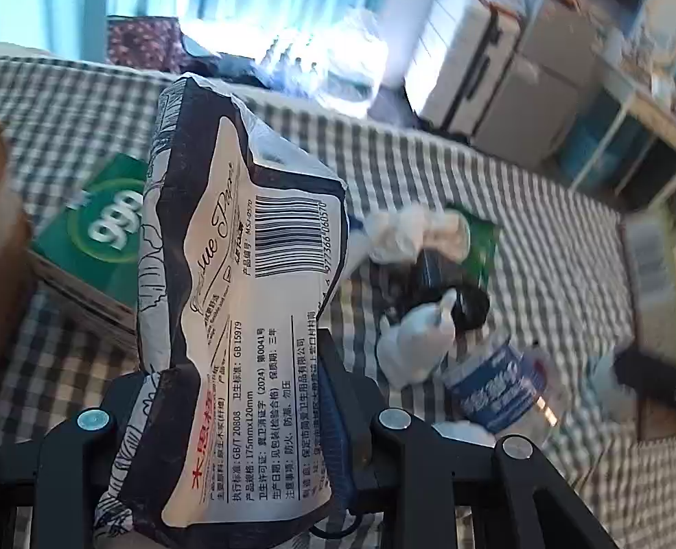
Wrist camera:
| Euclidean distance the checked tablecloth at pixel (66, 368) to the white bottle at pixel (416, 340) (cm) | 22 |
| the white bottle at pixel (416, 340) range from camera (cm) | 27 |
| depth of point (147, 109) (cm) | 35 |
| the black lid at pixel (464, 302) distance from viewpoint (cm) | 31 |
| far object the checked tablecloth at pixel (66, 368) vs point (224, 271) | checked tablecloth at pixel (66, 368) |
